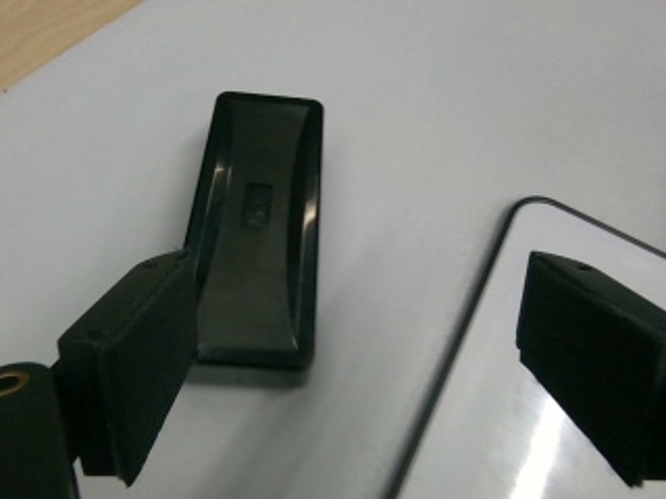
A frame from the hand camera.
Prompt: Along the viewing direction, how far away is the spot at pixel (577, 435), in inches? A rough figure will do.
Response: Depth: 7 in.

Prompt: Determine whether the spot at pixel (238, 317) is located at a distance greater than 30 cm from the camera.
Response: No

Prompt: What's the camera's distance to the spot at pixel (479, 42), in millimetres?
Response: I'd estimate 303 mm.

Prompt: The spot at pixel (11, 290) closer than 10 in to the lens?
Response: Yes

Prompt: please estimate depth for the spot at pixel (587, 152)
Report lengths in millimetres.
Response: The camera is 261 mm from the spot at pixel (587, 152).

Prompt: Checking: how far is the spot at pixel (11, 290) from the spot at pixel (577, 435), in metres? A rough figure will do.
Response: That's roughly 0.23 m.

